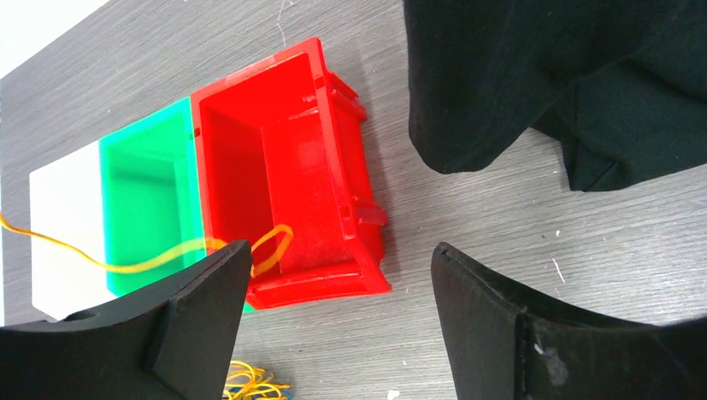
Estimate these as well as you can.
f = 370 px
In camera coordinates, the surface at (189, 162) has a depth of 15 inches.
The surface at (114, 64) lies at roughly 19 inches from the camera.
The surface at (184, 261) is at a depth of 15 inches.
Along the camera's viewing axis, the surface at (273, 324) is 13 inches out.
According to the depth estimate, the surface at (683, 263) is 9 inches from the camera.
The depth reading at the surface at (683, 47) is 7 inches.
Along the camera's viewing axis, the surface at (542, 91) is 5 inches out.
